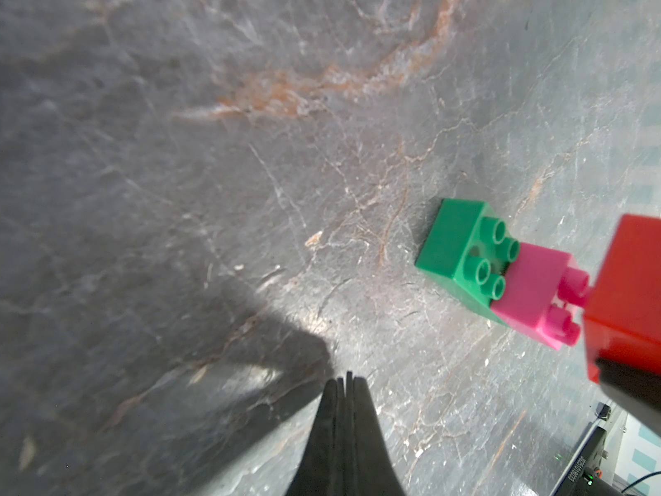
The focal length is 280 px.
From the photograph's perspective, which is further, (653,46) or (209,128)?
(653,46)

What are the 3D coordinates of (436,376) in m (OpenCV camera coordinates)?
(0.054, 0.061, 0.139)

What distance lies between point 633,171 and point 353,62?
1.190 ft

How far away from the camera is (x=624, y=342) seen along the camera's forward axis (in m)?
0.07

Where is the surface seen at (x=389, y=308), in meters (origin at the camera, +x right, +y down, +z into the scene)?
(0.024, 0.023, 0.112)

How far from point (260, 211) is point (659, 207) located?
578 millimetres

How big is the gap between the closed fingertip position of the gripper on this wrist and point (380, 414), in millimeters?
36

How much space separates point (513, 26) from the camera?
12.3 centimetres

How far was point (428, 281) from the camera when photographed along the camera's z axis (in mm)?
123

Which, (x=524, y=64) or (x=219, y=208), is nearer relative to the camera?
(x=219, y=208)

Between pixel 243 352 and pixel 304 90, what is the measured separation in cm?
7.2

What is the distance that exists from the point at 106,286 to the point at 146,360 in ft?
0.06

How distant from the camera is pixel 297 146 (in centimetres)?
8.0

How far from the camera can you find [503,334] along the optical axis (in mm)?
173

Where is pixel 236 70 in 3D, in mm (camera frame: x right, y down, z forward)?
(-23, -41, 68)

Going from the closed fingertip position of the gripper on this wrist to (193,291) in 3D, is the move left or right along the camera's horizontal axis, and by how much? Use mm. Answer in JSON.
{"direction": "left", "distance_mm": 39}

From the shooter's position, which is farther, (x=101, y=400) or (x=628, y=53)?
(x=628, y=53)

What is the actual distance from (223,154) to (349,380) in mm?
73

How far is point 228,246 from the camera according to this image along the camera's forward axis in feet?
0.25

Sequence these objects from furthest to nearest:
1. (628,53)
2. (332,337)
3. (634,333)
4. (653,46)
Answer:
(653,46) → (628,53) → (332,337) → (634,333)

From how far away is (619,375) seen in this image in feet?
0.25

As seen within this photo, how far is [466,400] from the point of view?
0.16 meters

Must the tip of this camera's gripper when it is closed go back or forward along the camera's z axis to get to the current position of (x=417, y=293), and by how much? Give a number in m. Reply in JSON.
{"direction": "forward", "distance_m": 0.024}

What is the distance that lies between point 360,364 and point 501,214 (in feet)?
0.35

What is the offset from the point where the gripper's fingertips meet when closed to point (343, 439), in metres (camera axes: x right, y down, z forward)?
(-0.001, -0.003, -0.025)

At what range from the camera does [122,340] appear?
67 millimetres

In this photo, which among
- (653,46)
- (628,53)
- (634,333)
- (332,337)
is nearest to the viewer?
(634,333)
